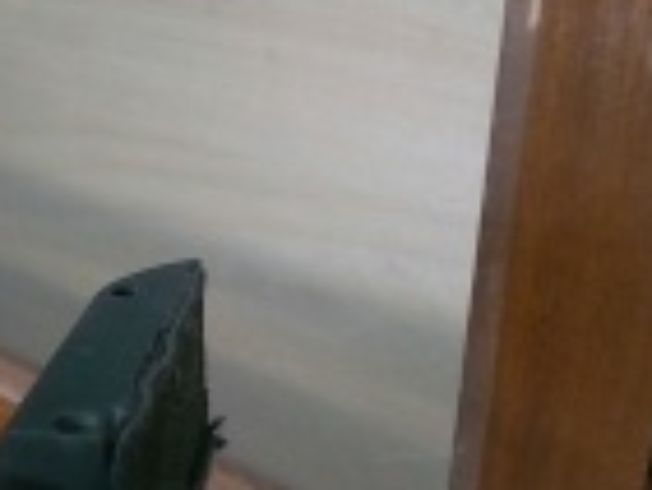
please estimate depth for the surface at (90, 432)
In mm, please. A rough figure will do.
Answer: 72 mm
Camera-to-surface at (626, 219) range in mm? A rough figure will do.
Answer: 84 mm
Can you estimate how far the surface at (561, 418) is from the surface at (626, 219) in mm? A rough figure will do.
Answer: 20 mm
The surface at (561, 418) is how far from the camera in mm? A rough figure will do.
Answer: 91 mm
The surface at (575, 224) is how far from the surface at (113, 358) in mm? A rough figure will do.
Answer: 41 mm
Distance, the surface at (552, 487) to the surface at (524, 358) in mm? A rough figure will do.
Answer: 12 mm
